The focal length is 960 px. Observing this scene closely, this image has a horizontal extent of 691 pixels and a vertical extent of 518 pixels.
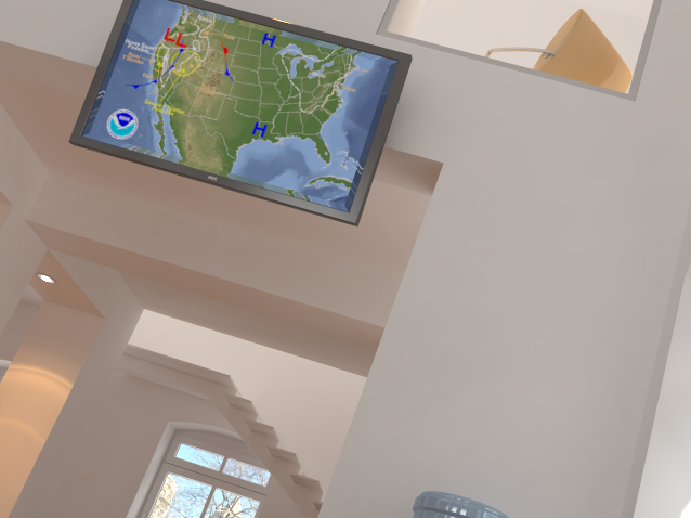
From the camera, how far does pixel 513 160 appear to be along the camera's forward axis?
14.3 feet

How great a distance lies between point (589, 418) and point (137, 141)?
2.34 m

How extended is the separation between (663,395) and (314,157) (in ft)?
5.94

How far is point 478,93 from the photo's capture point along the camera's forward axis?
4.53 meters

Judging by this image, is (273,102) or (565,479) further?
(273,102)

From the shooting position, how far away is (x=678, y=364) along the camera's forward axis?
3.59 m

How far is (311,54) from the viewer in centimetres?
440

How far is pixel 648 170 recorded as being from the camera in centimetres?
430

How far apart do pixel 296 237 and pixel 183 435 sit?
4.79 metres

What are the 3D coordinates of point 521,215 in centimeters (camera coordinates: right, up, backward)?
(79, 20, -425)

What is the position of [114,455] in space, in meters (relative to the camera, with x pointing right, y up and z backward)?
(-2.44, -2.08, -10.51)

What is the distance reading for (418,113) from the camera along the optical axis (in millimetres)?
4505

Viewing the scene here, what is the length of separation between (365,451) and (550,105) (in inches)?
72.6

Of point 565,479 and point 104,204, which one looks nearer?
point 565,479

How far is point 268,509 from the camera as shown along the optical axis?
33.3 ft

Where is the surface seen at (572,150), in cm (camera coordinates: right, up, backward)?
(105, 50, -437)

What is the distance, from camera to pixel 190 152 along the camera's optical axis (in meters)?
4.40

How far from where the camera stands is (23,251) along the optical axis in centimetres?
736

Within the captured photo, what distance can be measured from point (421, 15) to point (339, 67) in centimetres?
67

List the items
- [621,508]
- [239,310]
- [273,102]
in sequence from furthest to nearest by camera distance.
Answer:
[239,310]
[273,102]
[621,508]

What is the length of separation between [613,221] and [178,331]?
298 inches

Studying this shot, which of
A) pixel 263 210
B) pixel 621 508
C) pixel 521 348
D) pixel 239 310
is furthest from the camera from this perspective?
pixel 239 310

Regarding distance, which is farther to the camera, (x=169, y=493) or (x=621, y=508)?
(x=169, y=493)
